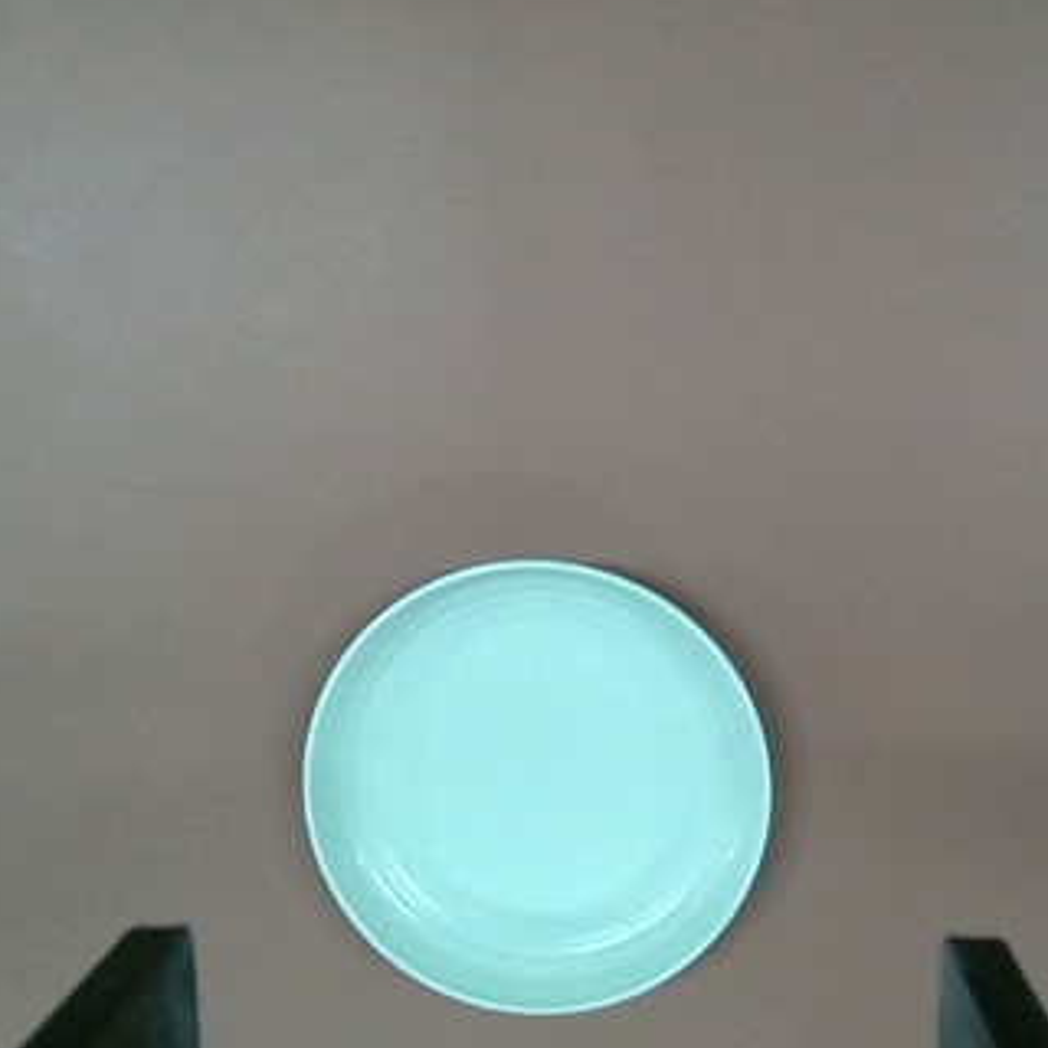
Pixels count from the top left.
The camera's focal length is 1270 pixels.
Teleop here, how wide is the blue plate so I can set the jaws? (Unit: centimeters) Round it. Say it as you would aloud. twenty centimetres
